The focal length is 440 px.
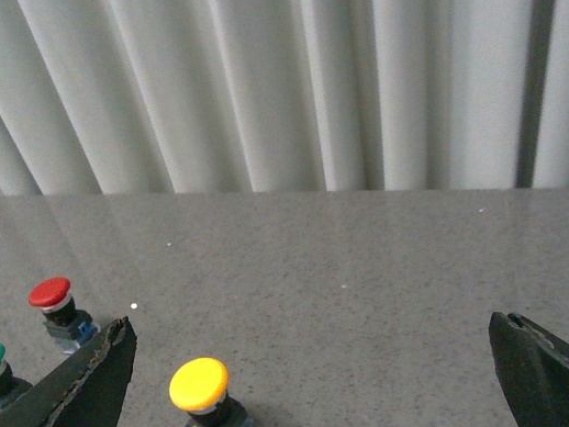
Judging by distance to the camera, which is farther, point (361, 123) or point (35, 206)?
point (35, 206)

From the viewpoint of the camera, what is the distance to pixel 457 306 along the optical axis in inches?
15.36

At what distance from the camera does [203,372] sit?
273mm

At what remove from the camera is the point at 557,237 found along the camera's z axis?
1.469 feet

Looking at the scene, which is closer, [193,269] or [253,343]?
[253,343]

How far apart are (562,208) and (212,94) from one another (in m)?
0.471

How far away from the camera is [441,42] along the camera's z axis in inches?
20.68

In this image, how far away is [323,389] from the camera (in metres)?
0.339

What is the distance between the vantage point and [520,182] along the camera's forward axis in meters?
0.572

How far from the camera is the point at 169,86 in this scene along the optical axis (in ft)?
2.065

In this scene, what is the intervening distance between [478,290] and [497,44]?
27.2 centimetres

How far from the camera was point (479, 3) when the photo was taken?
479 millimetres

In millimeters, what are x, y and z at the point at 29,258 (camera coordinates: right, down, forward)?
(-362, 64, 596)

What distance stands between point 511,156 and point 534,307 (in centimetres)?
23.6

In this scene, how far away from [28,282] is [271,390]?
0.381 m

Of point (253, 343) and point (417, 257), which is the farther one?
point (417, 257)

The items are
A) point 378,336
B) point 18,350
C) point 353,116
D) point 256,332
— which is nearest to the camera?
point 378,336

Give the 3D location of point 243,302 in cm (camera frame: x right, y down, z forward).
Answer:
(-4.2, 9.1, 44.2)

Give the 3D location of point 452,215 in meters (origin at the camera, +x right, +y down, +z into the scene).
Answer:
(0.192, 0.003, 0.512)

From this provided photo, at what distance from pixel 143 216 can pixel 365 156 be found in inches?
13.24

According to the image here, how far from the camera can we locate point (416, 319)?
0.385 meters

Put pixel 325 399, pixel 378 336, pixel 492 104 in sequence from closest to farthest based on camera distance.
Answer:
1. pixel 325 399
2. pixel 378 336
3. pixel 492 104

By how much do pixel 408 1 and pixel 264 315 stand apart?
1.231ft
